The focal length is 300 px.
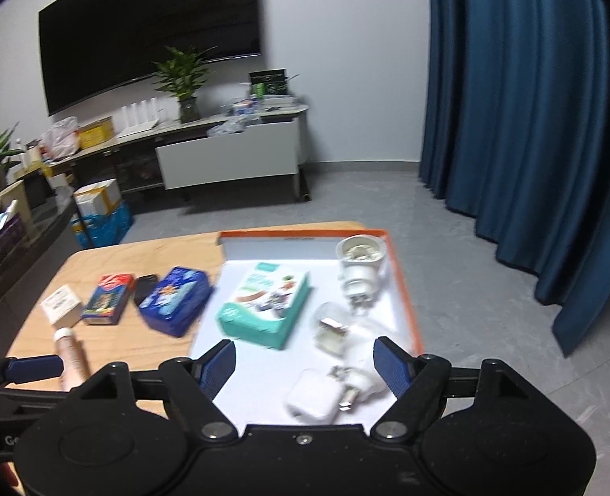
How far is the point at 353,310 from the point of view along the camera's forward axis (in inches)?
13.03

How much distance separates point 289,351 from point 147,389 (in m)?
0.22

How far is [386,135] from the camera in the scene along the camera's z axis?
1.64m

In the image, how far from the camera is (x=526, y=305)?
2.652 ft

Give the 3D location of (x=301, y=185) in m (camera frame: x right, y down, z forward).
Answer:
(-0.021, -0.324, 1.520)

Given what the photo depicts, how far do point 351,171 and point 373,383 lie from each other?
1.67 metres

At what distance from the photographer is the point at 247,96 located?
1.47 meters

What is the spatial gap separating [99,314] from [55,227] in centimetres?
36.1

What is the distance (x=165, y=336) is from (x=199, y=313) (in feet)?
0.17

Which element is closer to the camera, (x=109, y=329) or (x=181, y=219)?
(x=109, y=329)

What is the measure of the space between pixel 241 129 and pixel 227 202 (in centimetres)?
43.0

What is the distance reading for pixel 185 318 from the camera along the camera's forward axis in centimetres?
31.4

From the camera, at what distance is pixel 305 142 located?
1371 mm

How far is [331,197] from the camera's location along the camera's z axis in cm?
148.8

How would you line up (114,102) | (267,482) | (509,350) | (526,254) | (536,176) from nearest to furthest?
(267,482)
(509,350)
(536,176)
(526,254)
(114,102)

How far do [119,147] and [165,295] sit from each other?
1.29m

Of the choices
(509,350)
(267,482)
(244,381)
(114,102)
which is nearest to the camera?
(267,482)

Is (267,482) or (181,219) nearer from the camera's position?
(267,482)

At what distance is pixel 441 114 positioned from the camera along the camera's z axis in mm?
1287

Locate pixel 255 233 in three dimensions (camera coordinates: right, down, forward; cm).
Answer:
(-6.6, -2.0, 39.8)

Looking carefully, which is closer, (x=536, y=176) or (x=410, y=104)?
(x=536, y=176)

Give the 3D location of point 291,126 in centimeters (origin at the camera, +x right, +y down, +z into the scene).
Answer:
(-5.3, -49.7, 115.1)

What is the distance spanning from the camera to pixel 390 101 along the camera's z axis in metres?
1.51
